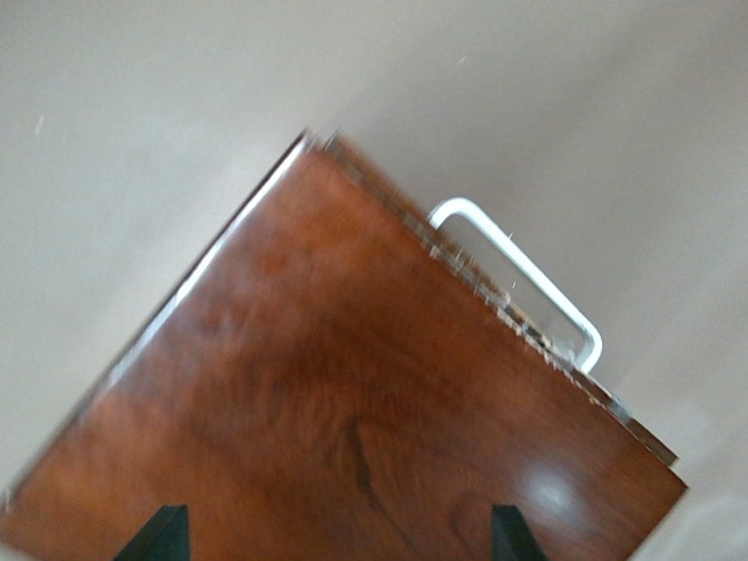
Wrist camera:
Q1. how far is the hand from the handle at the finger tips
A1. 379 mm.

